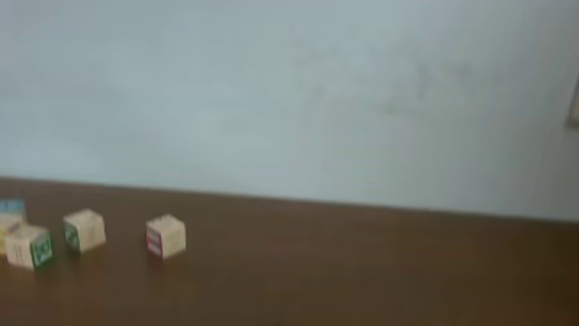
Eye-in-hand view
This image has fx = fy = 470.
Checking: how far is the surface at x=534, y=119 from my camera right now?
I'd estimate 602 millimetres.
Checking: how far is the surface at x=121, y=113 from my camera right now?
I'd estimate 625 millimetres.
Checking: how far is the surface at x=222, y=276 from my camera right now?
I'd estimate 468 millimetres.
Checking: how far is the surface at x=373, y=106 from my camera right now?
I'd estimate 605 millimetres.
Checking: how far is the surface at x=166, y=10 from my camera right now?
I'd estimate 577 millimetres.
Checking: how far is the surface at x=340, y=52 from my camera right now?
I'd estimate 584 millimetres.
